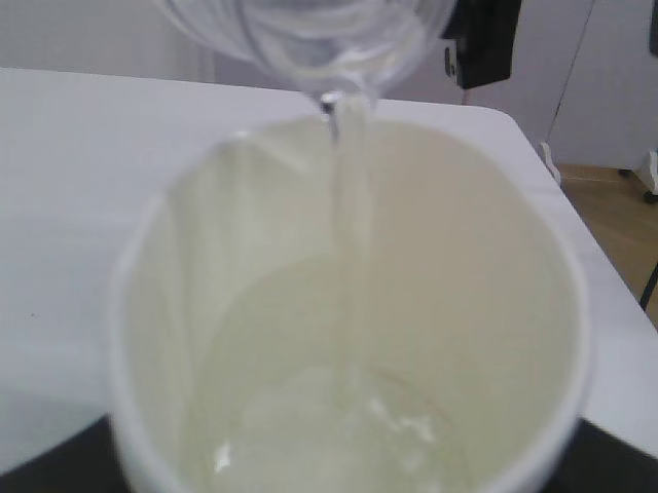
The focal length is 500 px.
Which sits in front relative to the camera, the spot at (61,29) or the wooden floor @ (616,205)?
the spot at (61,29)
Estimate depth: the spot at (596,96).
roughly 159.2 cm
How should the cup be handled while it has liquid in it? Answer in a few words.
Keep it upright and move slowly.
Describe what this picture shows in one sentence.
A clear liquid is being poured from a see-through container into a pale cup, with a white table behind it.
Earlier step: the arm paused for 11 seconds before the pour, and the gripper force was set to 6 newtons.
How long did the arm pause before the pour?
The arm paused for 11 seconds.
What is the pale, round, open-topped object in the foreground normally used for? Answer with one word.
Drinking
The spot at (587,31) vs the spot at (30,38): is the first one nearer the camera? Write 1 for yes and 0 for no.
0
